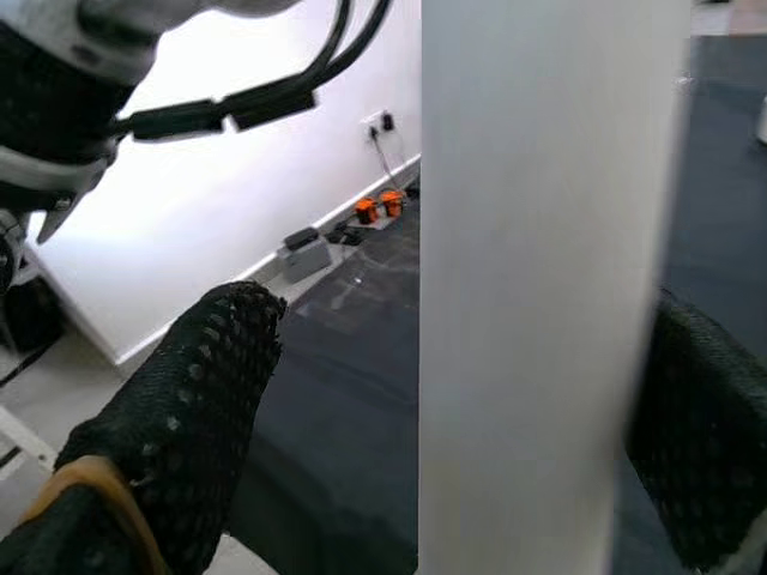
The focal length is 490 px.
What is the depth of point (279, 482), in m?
0.293
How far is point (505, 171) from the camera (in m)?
0.062
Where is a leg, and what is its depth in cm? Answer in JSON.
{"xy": [539, 288], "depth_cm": 6.4}
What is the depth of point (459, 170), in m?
0.065
